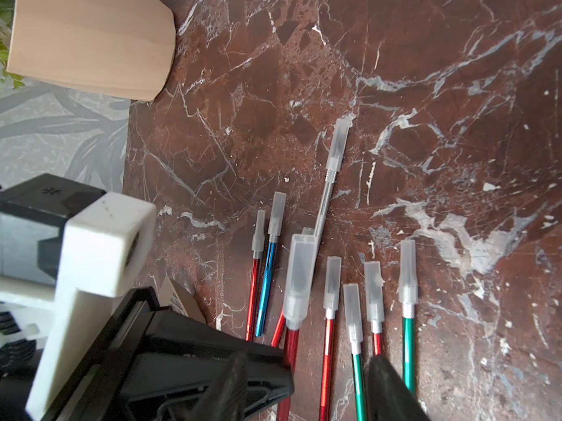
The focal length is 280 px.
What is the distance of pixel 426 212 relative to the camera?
0.184 metres

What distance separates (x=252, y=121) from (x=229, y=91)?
0.066 m

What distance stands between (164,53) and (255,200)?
309mm

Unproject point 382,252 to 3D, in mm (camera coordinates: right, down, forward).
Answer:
(78, 30, 205)

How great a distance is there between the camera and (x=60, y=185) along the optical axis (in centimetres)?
11.8

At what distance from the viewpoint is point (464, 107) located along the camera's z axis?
170mm

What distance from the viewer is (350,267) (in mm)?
224

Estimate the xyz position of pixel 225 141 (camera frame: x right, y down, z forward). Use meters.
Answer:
(-0.068, -0.082, 0.358)

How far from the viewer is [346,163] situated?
231 millimetres

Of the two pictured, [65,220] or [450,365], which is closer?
[65,220]

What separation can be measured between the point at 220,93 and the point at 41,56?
0.224m

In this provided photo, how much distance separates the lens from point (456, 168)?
0.564 feet

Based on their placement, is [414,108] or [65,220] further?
[414,108]

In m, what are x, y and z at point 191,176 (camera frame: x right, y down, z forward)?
(-0.128, -0.046, 0.415)

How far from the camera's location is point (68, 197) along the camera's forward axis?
0.369 feet

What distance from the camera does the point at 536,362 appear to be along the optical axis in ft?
0.460

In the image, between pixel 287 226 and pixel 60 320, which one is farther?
pixel 287 226

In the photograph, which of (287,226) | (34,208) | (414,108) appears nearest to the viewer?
(34,208)

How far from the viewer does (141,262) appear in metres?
0.128

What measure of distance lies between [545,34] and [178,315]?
0.849 ft

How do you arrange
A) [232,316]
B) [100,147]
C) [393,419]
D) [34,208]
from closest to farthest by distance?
[393,419]
[34,208]
[232,316]
[100,147]

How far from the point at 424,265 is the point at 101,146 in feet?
2.267

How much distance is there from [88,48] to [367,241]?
17.01 inches
